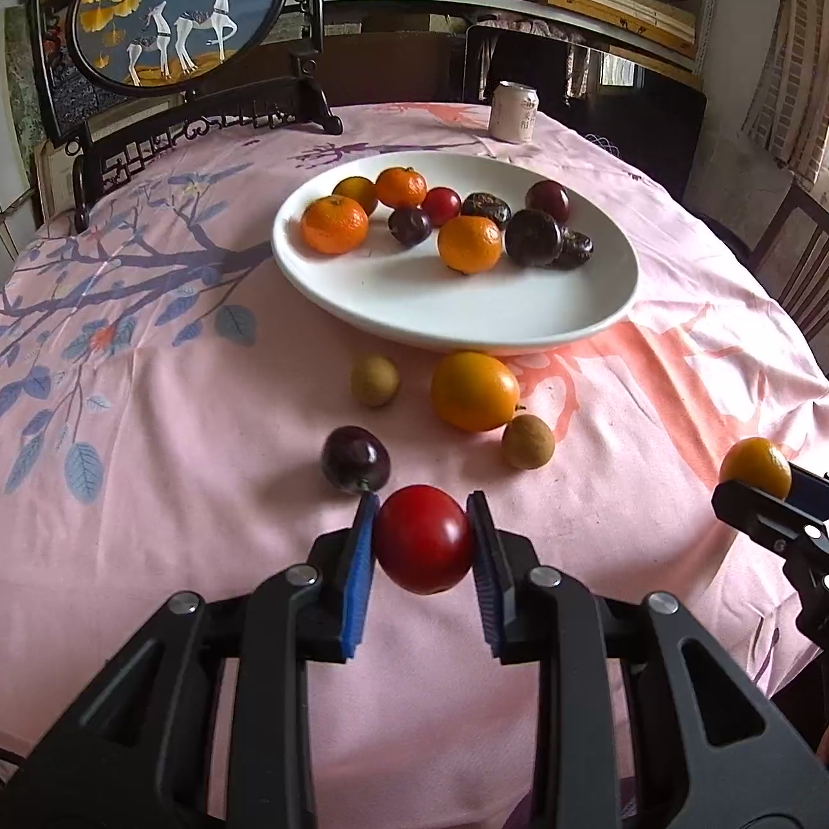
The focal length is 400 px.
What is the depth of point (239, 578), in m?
0.137
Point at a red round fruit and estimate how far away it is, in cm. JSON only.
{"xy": [423, 540], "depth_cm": 9.5}
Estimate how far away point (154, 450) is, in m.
0.166
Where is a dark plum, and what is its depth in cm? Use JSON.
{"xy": [354, 459], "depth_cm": 14.9}
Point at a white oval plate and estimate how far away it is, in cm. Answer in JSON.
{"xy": [484, 308], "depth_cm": 22.9}
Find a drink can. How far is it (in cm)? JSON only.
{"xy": [513, 112], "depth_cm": 42.8}
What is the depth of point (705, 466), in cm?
17.9
